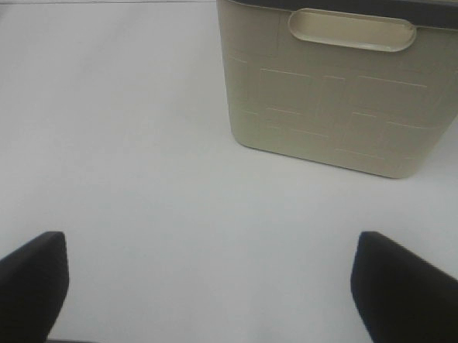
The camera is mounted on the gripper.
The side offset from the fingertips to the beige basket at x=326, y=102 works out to 11 centimeters to the right.
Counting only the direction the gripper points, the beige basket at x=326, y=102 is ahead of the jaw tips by 26 centimeters.
